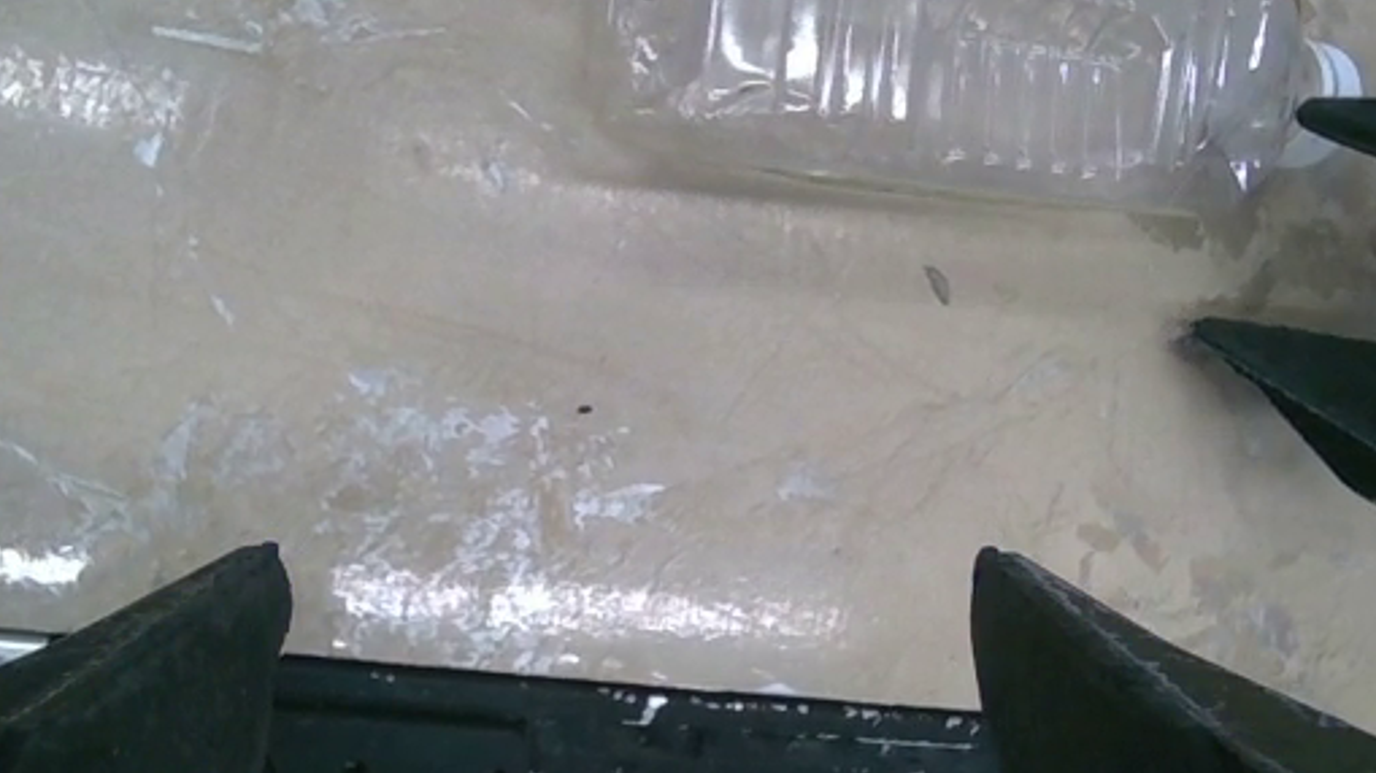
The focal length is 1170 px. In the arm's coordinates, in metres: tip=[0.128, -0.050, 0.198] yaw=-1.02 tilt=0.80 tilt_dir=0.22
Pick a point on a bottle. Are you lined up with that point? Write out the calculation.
Bottle: at (915, 20)
Spot straight below the gripper: (439, 403)
Error right in the picture: about 0.120 m
Error up in the picture: about 0.106 m
Picture right, in the arm's axes = (cos(yaw), sin(yaw)) = (cos(-1.02), sin(-1.02)) = (0.523, -0.852)
Picture up, in the arm's axes = (-sin(yaw), cos(yaw)) = (0.852, 0.523)
Move = error right * picture right + error up * picture up = 0.120 * (0.523, -0.852) + 0.106 * (0.852, 0.523) = (0.153, -0.047) m
Target = tip + move = (0.128, -0.050) + (0.153, -0.047) = (0.281, -0.097) m
Distance to move = sqrt(0.153^2 + (-0.047)^2) = 0.160 m
Lined up (within 0.02 m)? 0.160 >= 0.02, so no
